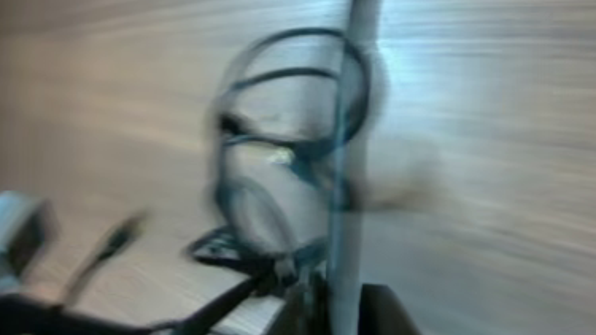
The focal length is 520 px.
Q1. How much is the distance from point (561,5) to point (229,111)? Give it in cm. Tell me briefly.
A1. The distance of point (561,5) from point (229,111) is about 28.1 centimeters.

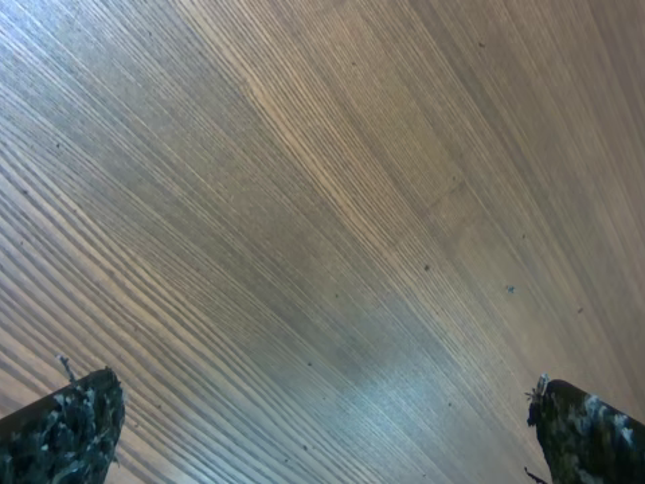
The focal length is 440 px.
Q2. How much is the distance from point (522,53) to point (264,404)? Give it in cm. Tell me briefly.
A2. The distance of point (522,53) from point (264,404) is about 34.9 centimeters.

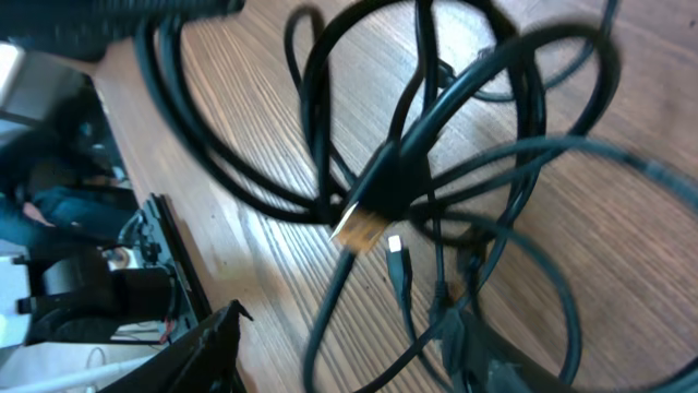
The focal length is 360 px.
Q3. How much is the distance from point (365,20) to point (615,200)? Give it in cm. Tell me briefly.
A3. The distance of point (365,20) from point (615,200) is about 26.7 centimeters.

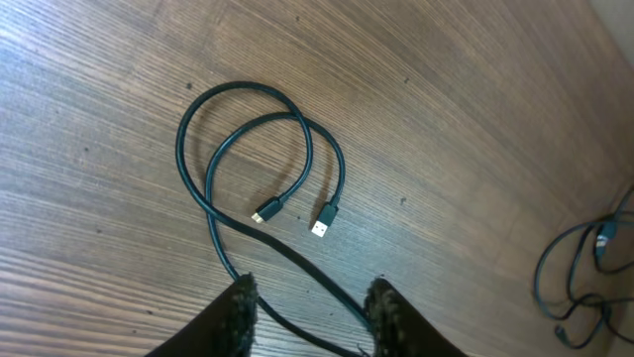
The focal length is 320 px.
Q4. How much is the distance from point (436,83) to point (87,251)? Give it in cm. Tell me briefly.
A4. The distance of point (436,83) from point (87,251) is about 35.1 centimeters.

